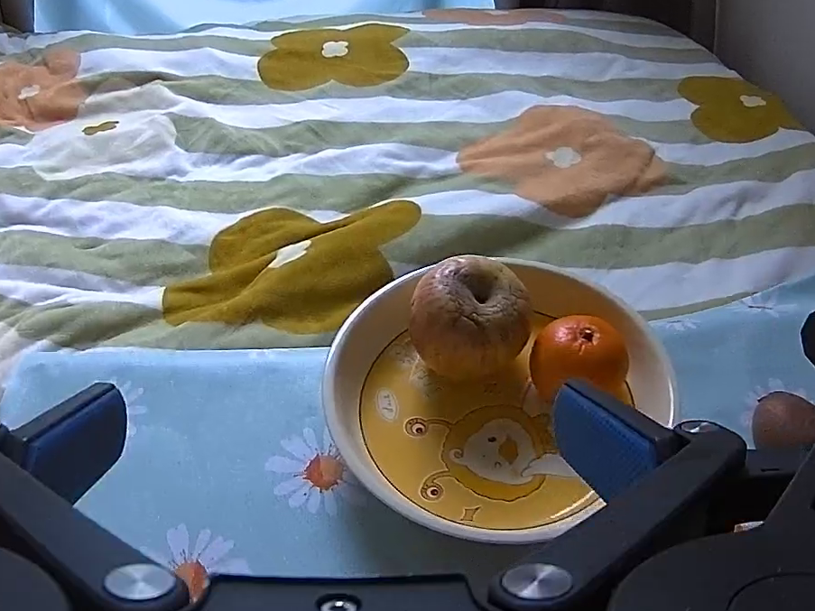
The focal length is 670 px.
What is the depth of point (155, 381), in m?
0.41
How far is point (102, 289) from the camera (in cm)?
76.1
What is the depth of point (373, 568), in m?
0.31
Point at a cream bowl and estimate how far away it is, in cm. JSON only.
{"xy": [557, 292], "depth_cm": 41.2}
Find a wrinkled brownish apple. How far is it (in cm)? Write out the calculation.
Location: (472, 317)
Opposite edges: (410, 317), (532, 317)
Apparent size = 532 - 410 = 122 px
Physical size ~ 6.8 cm
Depth = focal length * physical size / apparent size = 670 * 6.8 / 122 = 37.3 cm
